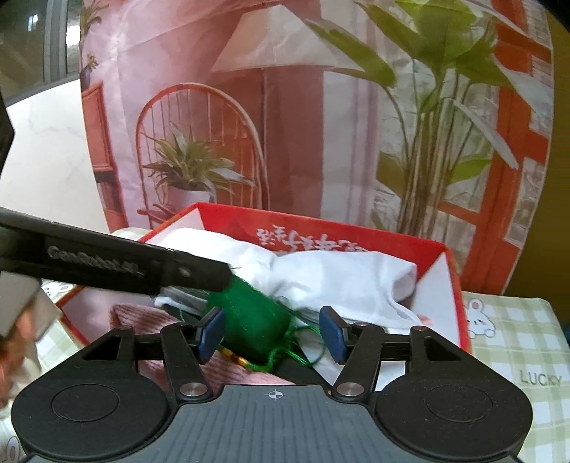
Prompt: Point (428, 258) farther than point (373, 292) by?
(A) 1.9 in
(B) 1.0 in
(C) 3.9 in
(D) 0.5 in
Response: (A) 1.9 in

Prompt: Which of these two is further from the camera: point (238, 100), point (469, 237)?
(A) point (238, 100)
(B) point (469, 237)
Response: (A) point (238, 100)

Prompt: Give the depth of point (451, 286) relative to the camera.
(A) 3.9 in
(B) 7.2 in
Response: (B) 7.2 in

